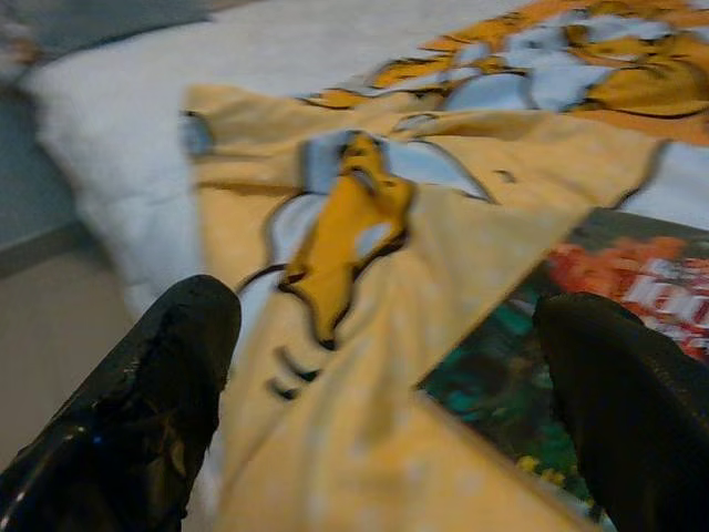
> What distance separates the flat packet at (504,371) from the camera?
9.1 in
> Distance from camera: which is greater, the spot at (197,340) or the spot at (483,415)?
The spot at (483,415)
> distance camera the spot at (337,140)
13.6 in
